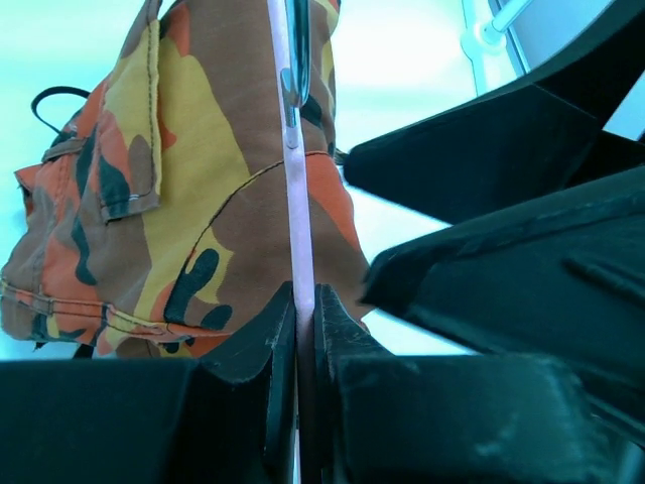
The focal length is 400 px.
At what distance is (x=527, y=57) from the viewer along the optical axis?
2.130 feet

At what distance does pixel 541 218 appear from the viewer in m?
0.07

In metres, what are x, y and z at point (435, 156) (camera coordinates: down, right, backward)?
(-0.031, 0.038, -0.136)

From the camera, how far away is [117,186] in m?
0.21

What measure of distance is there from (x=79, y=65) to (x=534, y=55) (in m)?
0.65

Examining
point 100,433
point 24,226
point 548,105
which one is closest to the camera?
point 100,433

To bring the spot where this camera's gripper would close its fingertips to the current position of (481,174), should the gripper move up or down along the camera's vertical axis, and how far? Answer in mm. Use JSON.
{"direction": "up", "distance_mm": 42}

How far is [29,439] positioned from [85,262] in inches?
9.16

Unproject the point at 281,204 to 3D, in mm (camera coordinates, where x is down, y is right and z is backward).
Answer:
(-19, -19, -174)

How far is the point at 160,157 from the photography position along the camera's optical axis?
19.3 cm

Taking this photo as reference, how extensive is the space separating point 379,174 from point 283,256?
0.189 ft

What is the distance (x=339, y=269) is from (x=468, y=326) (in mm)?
93

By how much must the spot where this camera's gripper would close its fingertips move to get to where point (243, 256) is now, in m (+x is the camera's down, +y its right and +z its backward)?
(-0.012, -0.031, -0.027)

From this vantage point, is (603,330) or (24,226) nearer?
(603,330)

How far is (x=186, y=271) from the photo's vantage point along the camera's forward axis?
18.4 centimetres

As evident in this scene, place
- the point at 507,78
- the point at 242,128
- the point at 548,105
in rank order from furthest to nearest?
the point at 507,78, the point at 242,128, the point at 548,105

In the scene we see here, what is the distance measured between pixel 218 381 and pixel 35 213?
32.3 centimetres

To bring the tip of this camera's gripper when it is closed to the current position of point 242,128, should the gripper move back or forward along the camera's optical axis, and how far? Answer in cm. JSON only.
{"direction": "forward", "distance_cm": 3.5}

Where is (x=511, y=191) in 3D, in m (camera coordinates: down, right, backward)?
(-0.021, 0.069, -0.144)

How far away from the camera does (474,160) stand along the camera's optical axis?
0.451 feet

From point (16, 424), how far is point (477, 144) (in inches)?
5.43

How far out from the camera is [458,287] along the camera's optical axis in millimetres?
76

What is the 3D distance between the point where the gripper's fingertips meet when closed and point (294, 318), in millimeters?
40

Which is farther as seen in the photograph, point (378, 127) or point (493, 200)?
point (378, 127)

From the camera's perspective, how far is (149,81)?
19.6cm

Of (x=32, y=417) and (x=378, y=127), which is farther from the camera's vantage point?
(x=378, y=127)

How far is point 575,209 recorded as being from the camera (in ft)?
0.22
